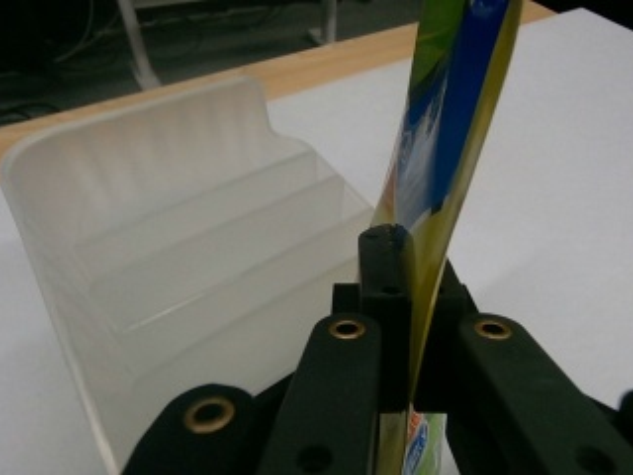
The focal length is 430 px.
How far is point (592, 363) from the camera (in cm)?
23.7
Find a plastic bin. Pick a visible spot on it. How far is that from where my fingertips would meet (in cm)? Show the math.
Where the fingertips would meet: at (388, 266), depth ~ 11.4 cm
Plastic bin: at (190, 218), depth ~ 20.3 cm
Forward = object depth - fingertip depth = 20.3 - 11.4 = 8.9 cm
Right of the fingertips ~ -8.6 cm
Down from the fingertips ~ -1.7 cm
Distance = sqrt(forward**2 + right**2 + down**2) = sqrt(8.9**2 + (-8.6)**2 + (-1.7)**2) = 12.5 cm
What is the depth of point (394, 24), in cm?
202.4
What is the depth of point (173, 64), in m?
1.60
